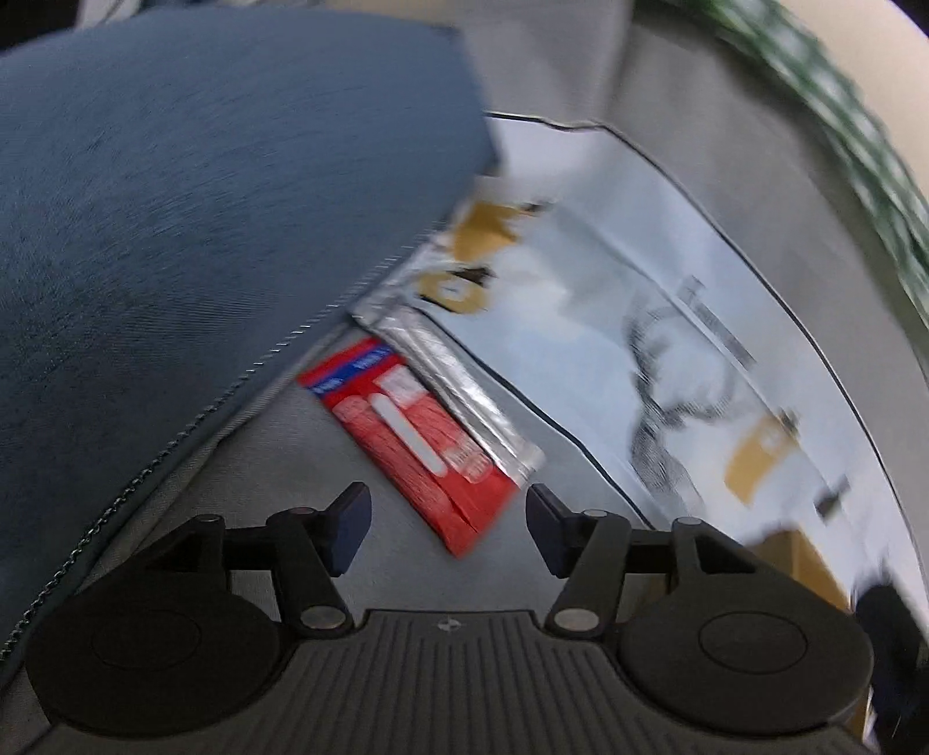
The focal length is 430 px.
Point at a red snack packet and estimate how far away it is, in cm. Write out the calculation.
Position in the image: (436, 465)
Endpoints: (336, 354), (489, 524)
Apparent size = √((489 − 336)² + (524 − 354)²) = 229 px
Actual size ≈ 14.5 cm
Depth = focal length × actual size / apparent size = 430 × 14.5 / 229 = 27.2 cm
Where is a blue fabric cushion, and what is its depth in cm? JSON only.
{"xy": [208, 174], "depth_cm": 10.8}
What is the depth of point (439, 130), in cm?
22.4
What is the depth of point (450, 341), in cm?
31.6
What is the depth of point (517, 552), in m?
0.261
